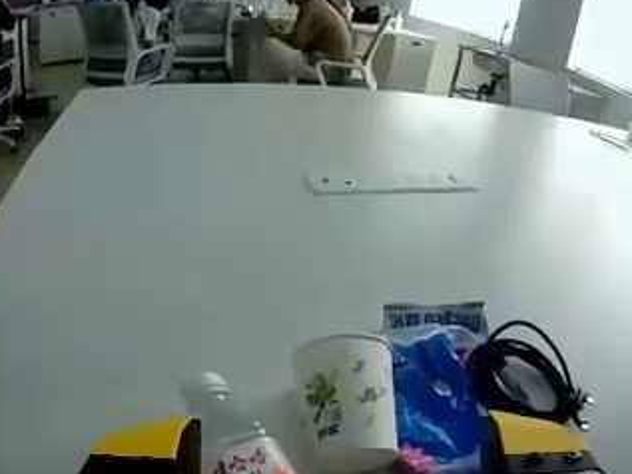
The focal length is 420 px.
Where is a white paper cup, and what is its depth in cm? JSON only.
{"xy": [343, 369], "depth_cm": 25.5}
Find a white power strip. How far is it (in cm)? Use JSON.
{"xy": [321, 182], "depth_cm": 60.2}
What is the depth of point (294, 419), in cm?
28.2
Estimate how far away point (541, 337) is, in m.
0.391
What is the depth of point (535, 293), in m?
0.454
